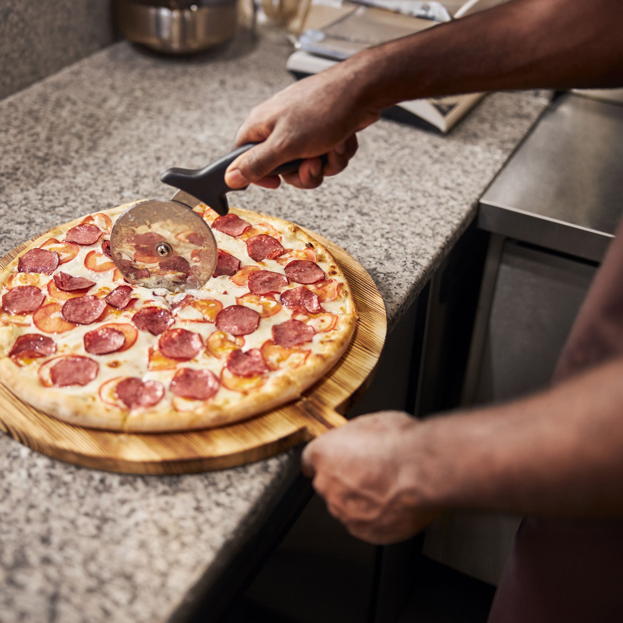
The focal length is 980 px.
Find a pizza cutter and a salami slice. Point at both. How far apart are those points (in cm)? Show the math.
Pizza cutter: pixel (177, 228), depth ~ 96.7 cm
Salami slice: pixel (194, 384), depth ~ 87.4 cm
Difference across the image ~ 14.8 cm
Depth difference = 96.7 - 87.4 = 9.3 cm
Straight-line distance = sqrt(difference across the image**2 + depth difference**2) = sqrt(14.8**2 + 9.3**2) = 17.5 cm
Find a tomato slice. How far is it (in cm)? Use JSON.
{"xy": [282, 355], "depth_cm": 91.5}
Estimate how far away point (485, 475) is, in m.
0.716
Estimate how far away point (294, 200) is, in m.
1.185
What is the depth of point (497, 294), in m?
1.274
